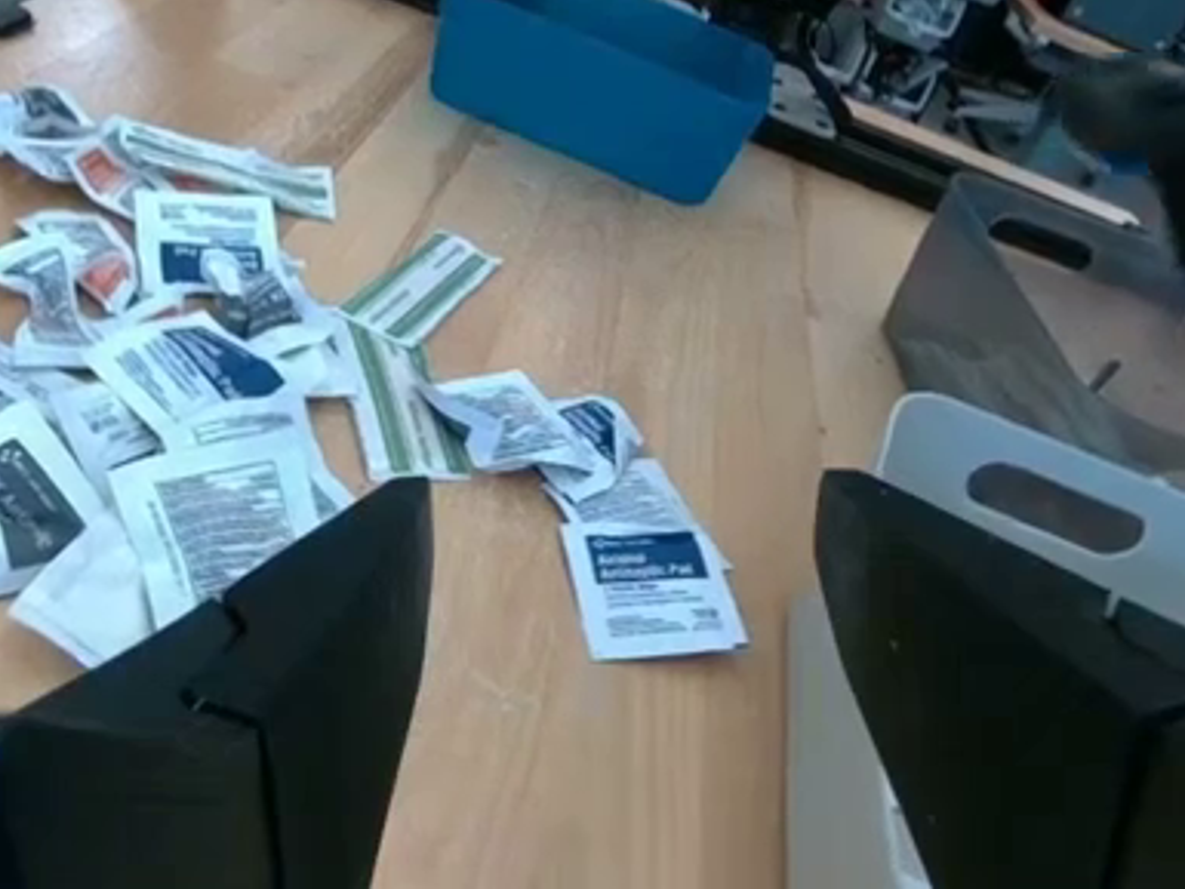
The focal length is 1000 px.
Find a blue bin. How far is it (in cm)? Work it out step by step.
Pixel: (577, 63)
Edge pixels: (442, 6), (745, 134)
Size in the image = √((745 − 442)² + (134 − 6)²) = 329 px
Physical size ≈ 17.4 cm
Distance from the camera = focal length × physical size / size in the image = 1000 × 17.4 / 329 = 52.9 cm
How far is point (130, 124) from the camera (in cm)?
41.5
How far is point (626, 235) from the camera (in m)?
0.506
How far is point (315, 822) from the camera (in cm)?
6.8
